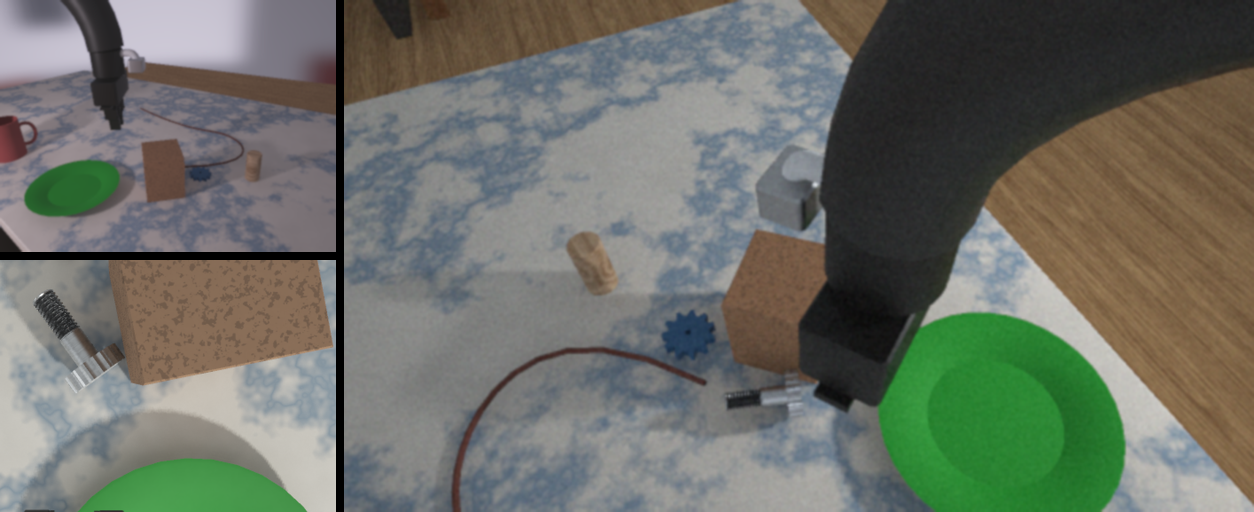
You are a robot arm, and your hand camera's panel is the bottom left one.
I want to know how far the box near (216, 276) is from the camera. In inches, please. about 5.8 in
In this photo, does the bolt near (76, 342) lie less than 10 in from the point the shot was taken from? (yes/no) yes
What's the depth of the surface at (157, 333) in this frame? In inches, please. about 5.6 in
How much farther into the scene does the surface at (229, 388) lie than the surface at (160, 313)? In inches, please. about 4.0 in
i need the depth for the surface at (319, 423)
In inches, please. about 10.1 in
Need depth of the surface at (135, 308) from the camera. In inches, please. about 5.6 in
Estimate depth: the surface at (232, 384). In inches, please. about 9.7 in
